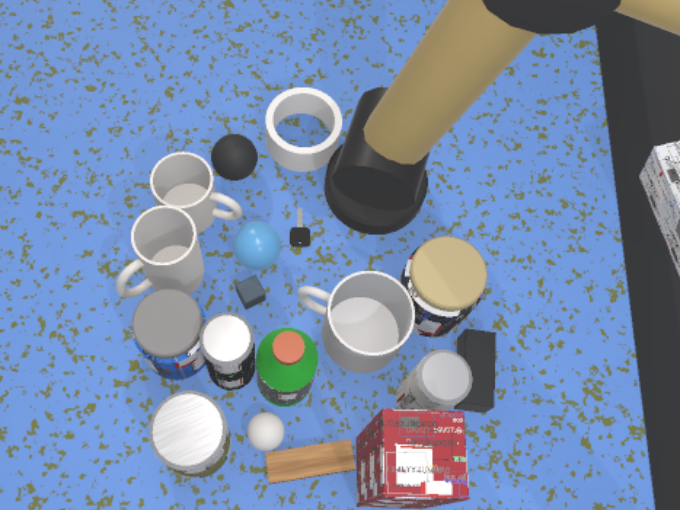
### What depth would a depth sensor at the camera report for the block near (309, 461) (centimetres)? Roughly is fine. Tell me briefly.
I'd estimate 80 cm.

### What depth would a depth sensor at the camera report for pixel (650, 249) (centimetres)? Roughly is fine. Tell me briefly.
I'd estimate 117 cm.

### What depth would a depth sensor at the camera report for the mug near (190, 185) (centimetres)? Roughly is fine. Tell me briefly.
I'd estimate 91 cm.

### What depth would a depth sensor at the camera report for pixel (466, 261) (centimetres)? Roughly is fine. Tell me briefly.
I'd estimate 80 cm.

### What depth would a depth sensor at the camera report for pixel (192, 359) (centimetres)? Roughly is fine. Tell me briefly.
I'd estimate 77 cm.

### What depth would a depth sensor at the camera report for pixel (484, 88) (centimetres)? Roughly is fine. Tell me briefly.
I'd estimate 65 cm.

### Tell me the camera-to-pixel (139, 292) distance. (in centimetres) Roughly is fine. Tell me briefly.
Depth: 83 cm.

